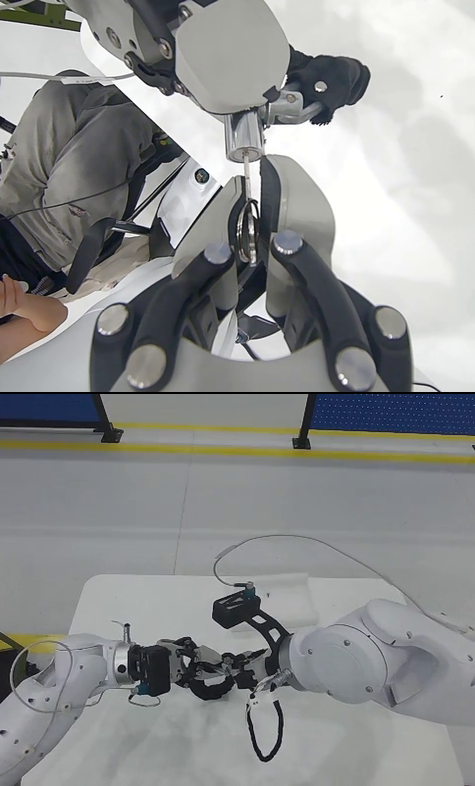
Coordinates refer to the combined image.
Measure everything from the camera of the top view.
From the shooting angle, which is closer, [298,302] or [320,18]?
[298,302]

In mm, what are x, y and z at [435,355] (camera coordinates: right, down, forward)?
(312, 256, 412)

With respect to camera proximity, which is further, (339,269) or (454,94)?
(339,269)

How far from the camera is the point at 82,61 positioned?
1318 millimetres

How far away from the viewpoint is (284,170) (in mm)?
109

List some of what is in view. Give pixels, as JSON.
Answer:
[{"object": "key ring", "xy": [248, 228]}]

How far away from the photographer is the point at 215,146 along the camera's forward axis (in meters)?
0.462

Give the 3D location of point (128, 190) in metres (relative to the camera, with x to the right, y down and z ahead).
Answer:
(-0.304, -0.017, 0.798)

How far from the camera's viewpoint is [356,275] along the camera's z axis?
1.405ft

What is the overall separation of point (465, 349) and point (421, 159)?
0.310 m

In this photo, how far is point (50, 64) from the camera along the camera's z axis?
140.7cm

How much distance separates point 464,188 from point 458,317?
0.661 ft

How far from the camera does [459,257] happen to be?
0.352 meters

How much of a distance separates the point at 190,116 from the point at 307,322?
0.434m

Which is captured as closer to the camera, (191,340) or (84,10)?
(191,340)

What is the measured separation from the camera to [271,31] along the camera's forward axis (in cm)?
12.0

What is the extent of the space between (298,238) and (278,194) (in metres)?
0.022

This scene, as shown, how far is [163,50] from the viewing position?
0.400ft
